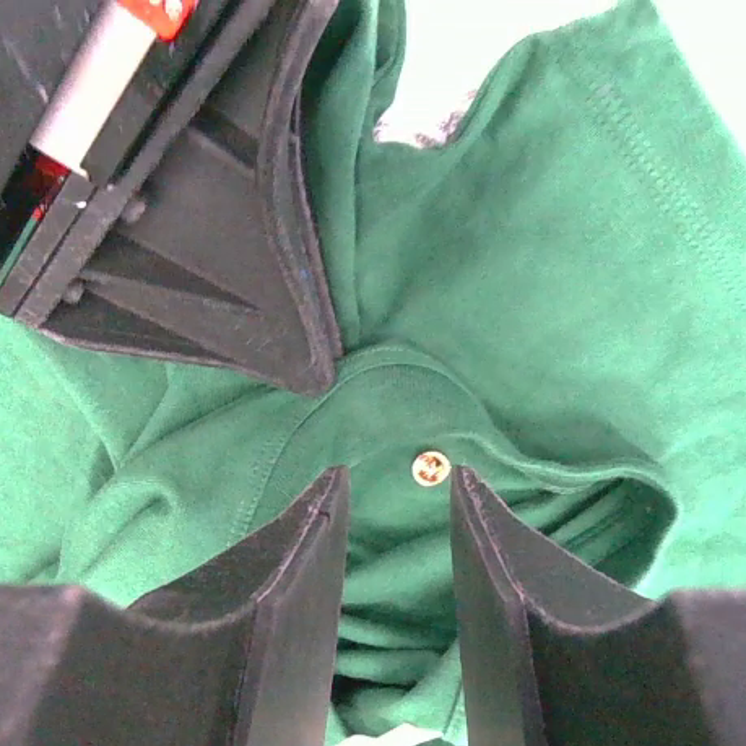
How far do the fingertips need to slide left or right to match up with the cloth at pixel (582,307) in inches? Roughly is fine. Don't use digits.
Two inches to the right
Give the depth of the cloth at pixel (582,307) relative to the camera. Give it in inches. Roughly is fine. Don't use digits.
Eight inches
